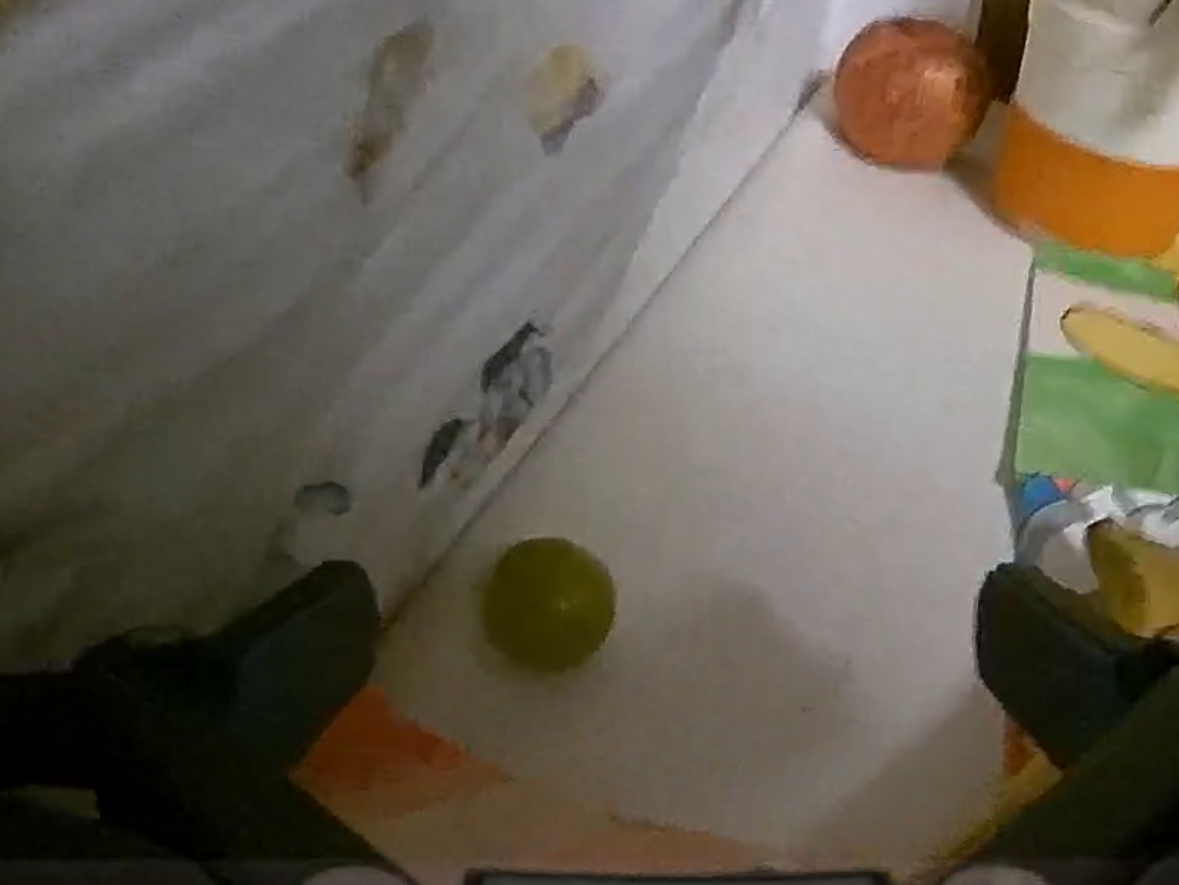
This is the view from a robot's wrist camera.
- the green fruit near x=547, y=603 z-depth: 20.9 centimetres
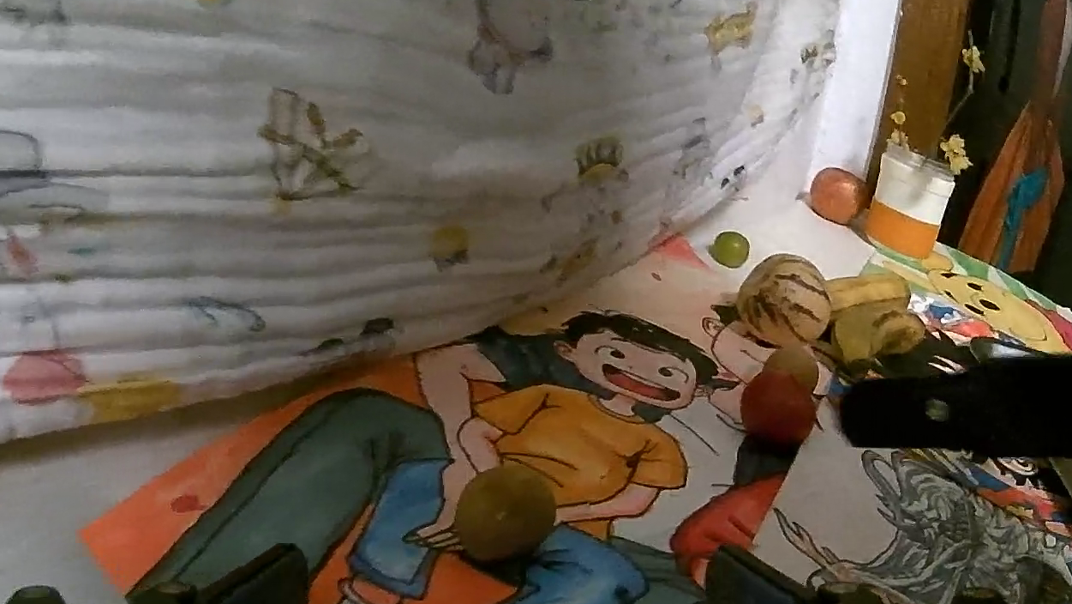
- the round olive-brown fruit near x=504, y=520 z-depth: 16.9 centimetres
